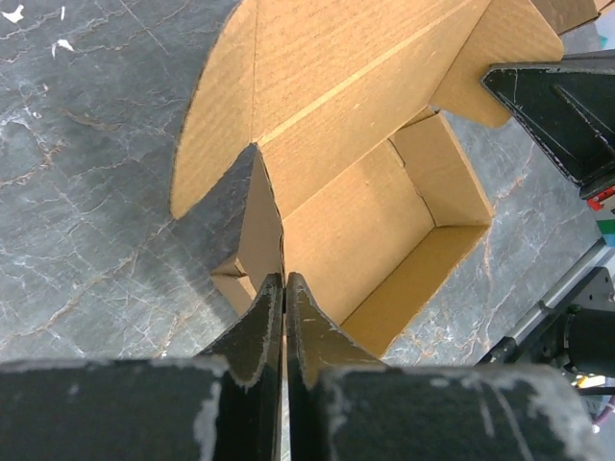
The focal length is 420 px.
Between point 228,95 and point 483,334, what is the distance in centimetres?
34.9

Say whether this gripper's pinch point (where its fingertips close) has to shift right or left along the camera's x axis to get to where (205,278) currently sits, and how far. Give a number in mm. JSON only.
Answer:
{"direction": "left", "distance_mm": 54}

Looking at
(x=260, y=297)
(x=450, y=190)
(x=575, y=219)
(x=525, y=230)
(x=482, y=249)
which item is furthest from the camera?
(x=575, y=219)

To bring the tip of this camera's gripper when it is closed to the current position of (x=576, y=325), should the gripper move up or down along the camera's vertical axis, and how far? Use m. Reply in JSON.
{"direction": "down", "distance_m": 0.073}

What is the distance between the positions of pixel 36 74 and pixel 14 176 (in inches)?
2.16

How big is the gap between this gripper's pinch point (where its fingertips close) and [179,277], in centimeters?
11.3

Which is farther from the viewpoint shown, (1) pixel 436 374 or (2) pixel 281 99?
(2) pixel 281 99

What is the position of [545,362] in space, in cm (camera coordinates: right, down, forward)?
(22.8, 12.7, 40.4)

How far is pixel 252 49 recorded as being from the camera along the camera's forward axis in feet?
0.314

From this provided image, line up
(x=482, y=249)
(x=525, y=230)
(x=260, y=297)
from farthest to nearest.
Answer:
(x=525, y=230) > (x=482, y=249) > (x=260, y=297)

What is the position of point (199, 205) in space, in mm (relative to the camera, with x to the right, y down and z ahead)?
(-65, -15, 249)

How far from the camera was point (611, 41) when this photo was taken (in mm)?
543

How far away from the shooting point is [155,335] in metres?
0.230

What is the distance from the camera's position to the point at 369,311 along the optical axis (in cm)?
29.7

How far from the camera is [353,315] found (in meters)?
0.299

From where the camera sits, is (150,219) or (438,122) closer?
(150,219)

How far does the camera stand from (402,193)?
33.2cm

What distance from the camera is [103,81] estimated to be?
8.87 inches

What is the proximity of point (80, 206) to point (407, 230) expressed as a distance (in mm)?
233

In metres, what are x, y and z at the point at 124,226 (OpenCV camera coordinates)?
(-0.101, -0.002, 0.226)

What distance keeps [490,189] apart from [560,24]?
0.210 meters

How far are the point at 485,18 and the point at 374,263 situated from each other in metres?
0.170

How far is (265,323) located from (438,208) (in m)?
0.271

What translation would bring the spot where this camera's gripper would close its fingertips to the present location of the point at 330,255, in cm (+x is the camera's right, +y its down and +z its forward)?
(2.4, -0.1, 14.4)

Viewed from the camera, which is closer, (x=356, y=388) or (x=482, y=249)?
(x=356, y=388)

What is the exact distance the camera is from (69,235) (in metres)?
0.211

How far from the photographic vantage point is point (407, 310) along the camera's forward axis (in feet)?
0.935
